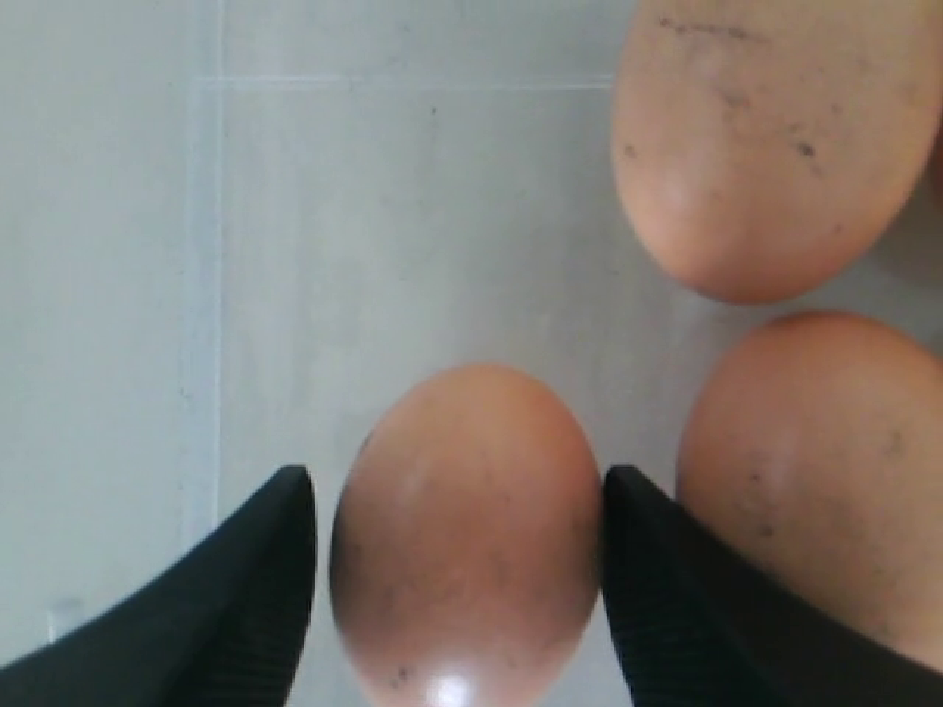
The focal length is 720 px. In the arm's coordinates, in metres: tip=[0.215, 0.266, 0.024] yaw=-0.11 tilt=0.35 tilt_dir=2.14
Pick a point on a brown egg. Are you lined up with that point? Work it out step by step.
Brown egg: at (463, 551)
Spot straight below the gripper: (466, 517)
Offset right in the picture ≈ 0.005 m
Offset up in the picture ≈ 0.005 m (as if seen from straight overhead; perspective puts the point's pixel below the landing spot)
Picture right, in the arm's axes = (cos(yaw), sin(yaw)) = (cos(-0.11), sin(-0.11)) = (0.994, -0.110)
Picture up, in the arm's axes = (-sin(yaw), cos(yaw)) = (0.110, 0.994)
Move = offset right · picture right + offset up · picture up = 0.005 · (0.994, -0.110) + 0.005 · (0.110, 0.994) = (0.006, 0.004) m
Target = tip + move = (0.215, 0.266) + (0.006, 0.004) = (0.221, 0.270) m
Distance to move = √(0.006² + 0.004²) = 0.007 m
Lined up (within 0.02 m)? 0.007 < 0.02, so yes
